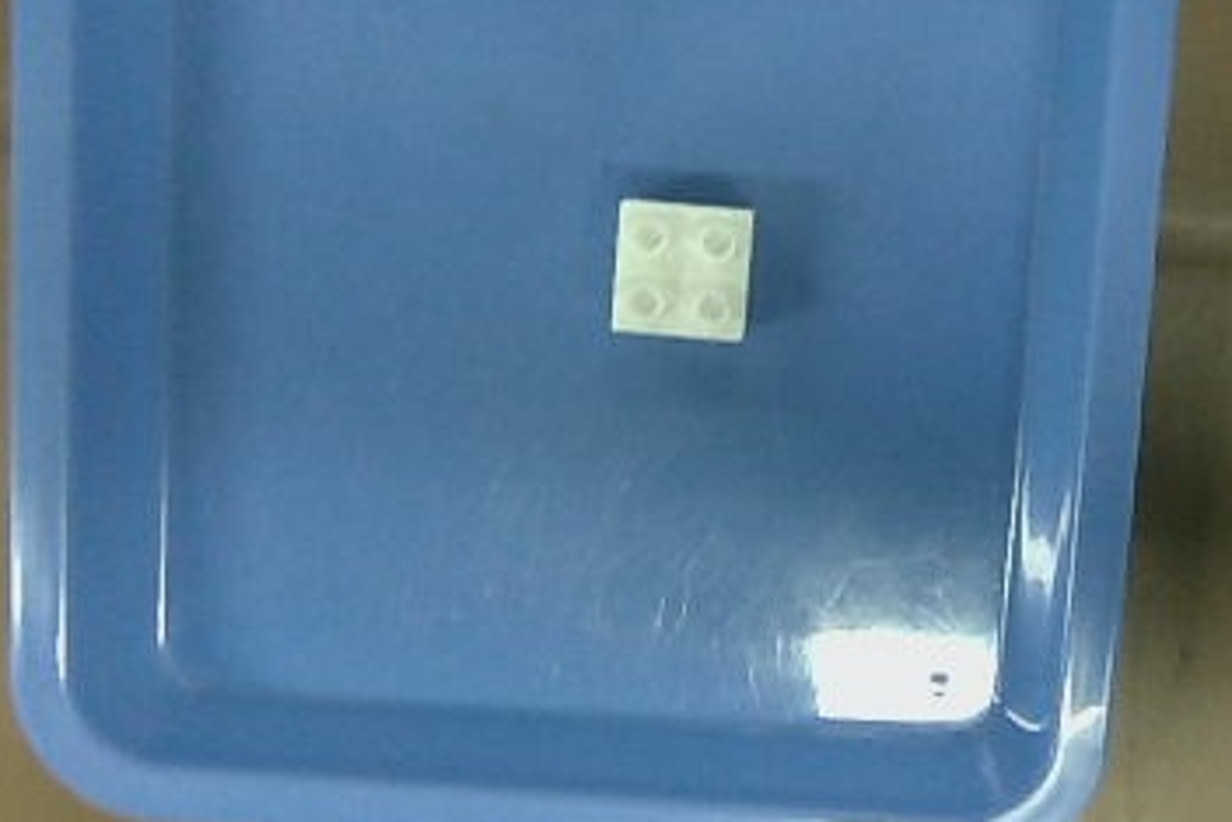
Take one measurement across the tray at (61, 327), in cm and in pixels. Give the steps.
True span ≈ 27.1 cm
Edges: (13, 151), (1164, 164)
Span in the image = √((1164 - 13)² + (164 - 151)²) = 1151 px
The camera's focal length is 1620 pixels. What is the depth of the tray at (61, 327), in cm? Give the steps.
Distance = focal length · true span / span in the image = 1620 · 27.1 / 1151 = 38.1 cm
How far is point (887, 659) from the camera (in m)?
0.43
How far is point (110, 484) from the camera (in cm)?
40.2
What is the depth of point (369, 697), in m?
0.43
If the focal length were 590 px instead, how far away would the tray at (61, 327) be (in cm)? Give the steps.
Distance = focal length · true span / span in the image = 590 · 27.1 / 1151 = 13.9 cm
